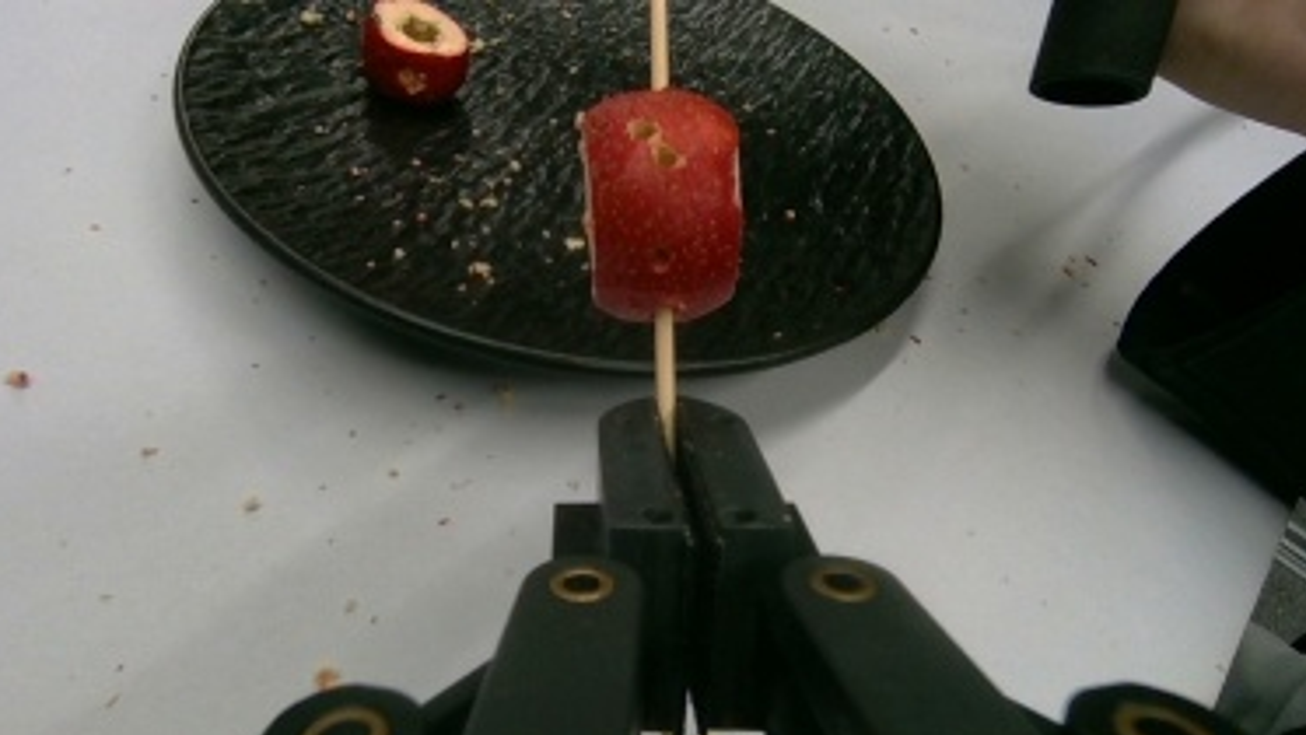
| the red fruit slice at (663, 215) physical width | 1.9 cm |
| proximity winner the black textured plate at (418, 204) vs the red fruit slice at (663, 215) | The red fruit slice |
